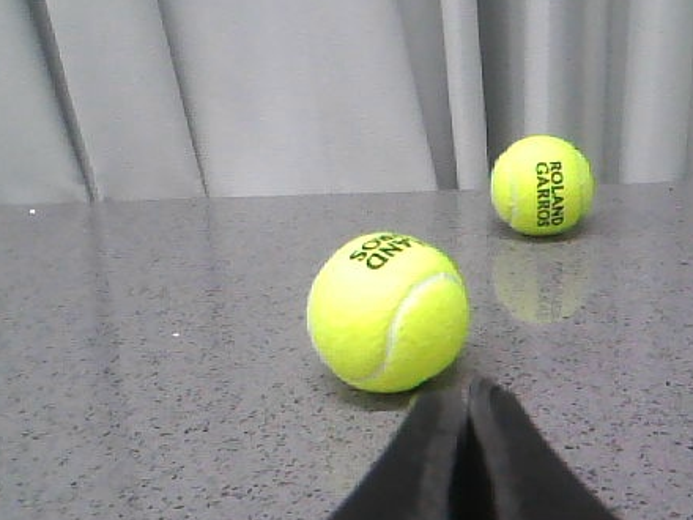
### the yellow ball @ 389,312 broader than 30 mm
Yes.

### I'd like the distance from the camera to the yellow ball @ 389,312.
30.2 cm.

